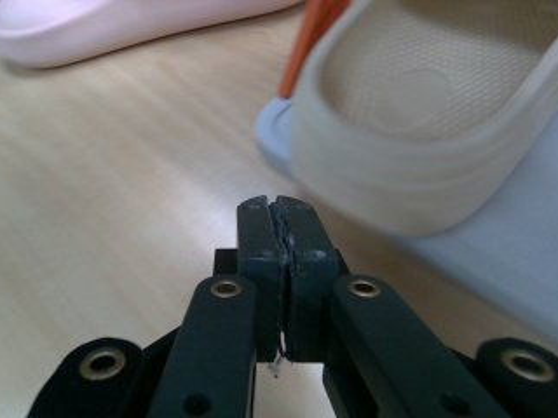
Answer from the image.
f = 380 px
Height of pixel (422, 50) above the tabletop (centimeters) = 4.0
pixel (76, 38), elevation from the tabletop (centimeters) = 1.9
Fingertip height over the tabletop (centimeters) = 5.6
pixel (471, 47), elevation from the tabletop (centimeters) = 4.0
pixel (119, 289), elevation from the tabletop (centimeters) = 0.0
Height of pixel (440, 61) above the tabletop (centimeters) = 4.0
